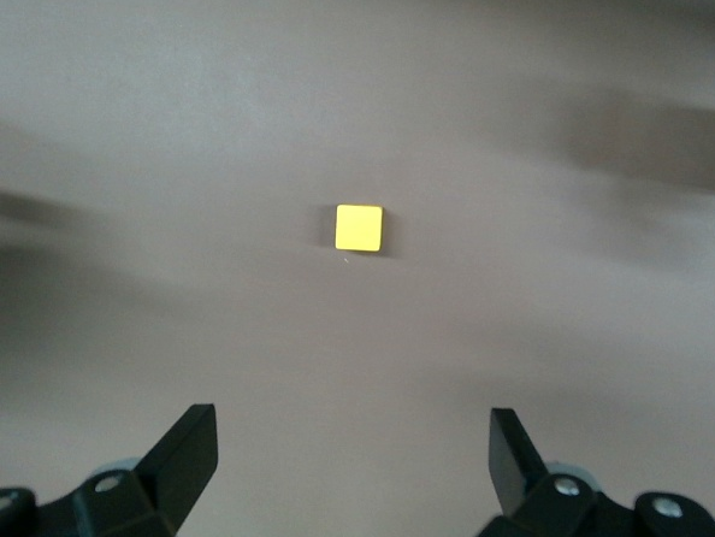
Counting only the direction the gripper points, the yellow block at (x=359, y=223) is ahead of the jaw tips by 36.4 centimetres.
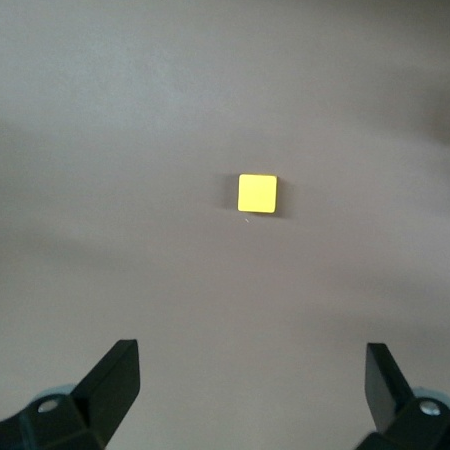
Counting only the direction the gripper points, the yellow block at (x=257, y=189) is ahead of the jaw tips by 36.4 centimetres.
